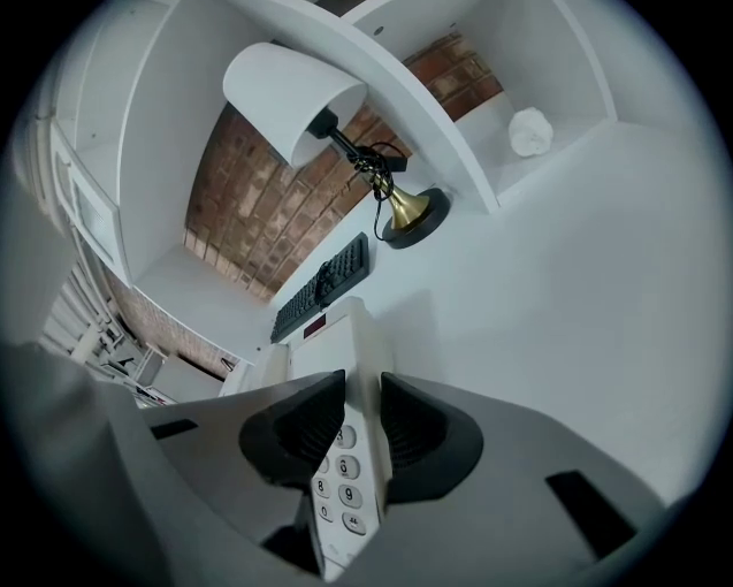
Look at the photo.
A string stretched from the point at x=294, y=284 to the point at x=233, y=370 would measure 141.2 cm.
In the comparison between the point at x=294, y=284 and the point at x=233, y=370, the closer to the camera is the point at x=294, y=284.
Out of the point at x=358, y=274 and the point at x=462, y=200, the one further from the camera is the point at x=358, y=274.
Relative to the camera, the point at x=412, y=315 sits at a depth of 18.8 cm.
In camera coordinates, the point at x=474, y=317 has a depth of 13.5 cm.
